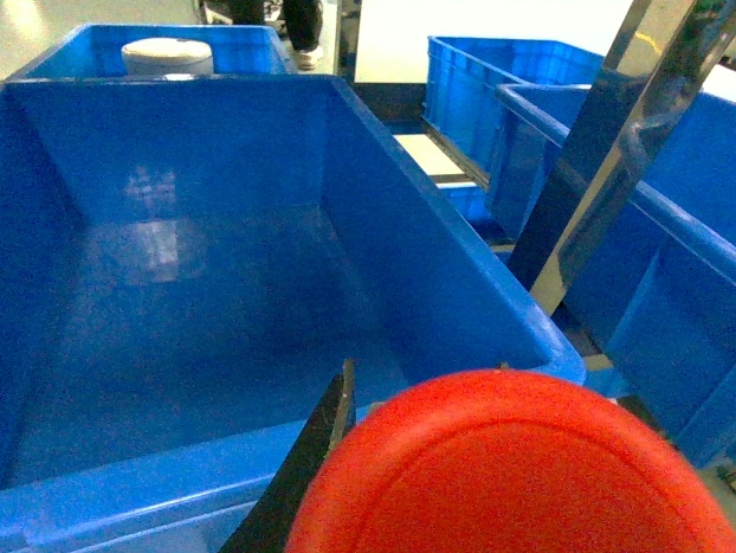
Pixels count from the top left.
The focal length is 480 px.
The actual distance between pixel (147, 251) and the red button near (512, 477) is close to 552 mm.
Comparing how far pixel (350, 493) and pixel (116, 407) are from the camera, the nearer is pixel (350, 493).
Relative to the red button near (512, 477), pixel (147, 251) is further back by 470 mm.
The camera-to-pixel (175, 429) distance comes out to 389 mm.
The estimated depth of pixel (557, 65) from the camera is 1079 mm.
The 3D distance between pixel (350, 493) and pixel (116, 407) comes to 382 mm.
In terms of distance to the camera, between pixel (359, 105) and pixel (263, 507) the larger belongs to pixel (359, 105).
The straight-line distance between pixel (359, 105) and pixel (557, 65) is 780 mm.
